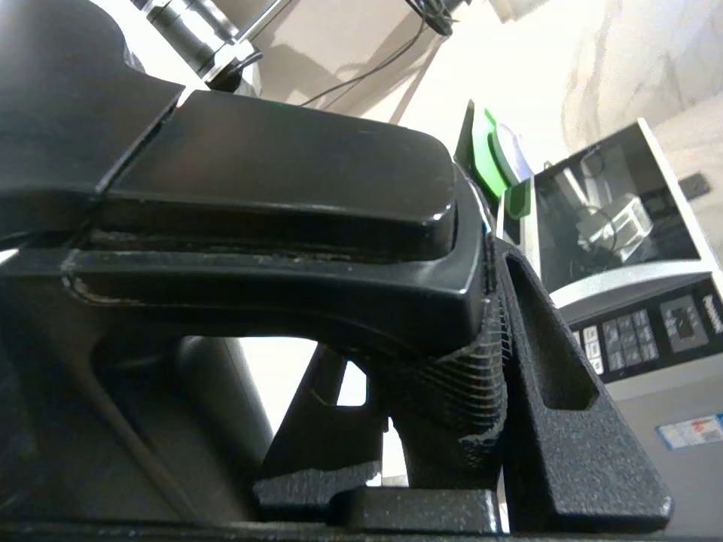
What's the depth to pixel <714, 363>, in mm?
403
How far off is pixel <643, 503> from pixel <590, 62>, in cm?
134.9
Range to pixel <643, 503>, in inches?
2.4
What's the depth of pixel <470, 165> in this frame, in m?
0.859
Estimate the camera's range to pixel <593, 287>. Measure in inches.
20.6
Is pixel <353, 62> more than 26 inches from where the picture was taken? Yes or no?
yes
